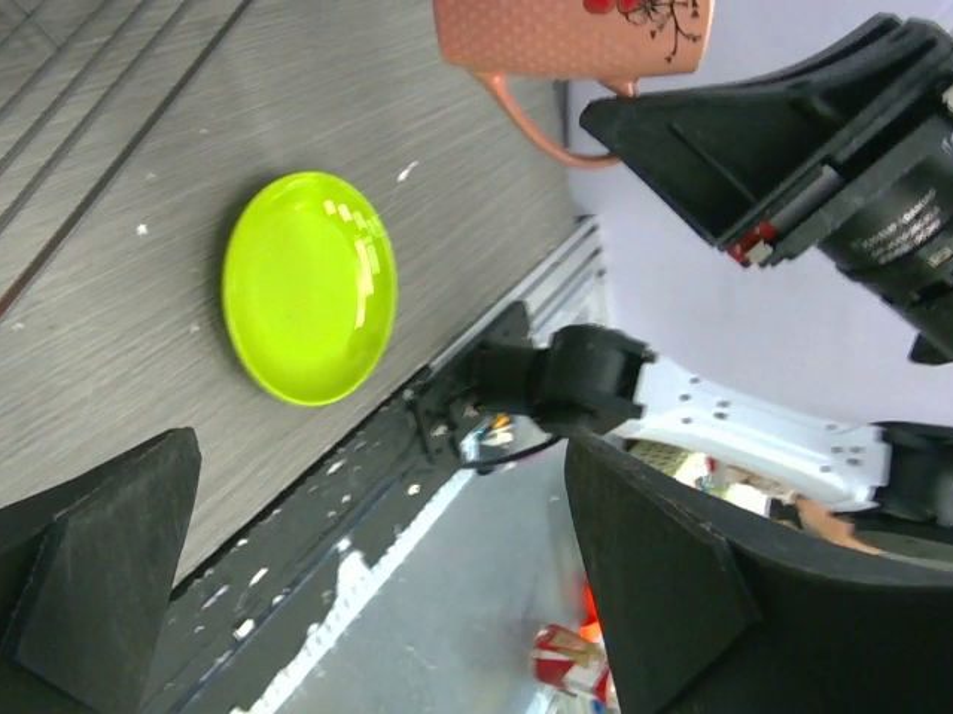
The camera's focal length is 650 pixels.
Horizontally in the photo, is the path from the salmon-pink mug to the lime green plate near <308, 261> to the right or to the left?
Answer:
left
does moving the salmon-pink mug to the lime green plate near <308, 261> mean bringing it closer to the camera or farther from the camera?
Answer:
farther
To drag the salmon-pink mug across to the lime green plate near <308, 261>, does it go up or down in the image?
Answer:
down
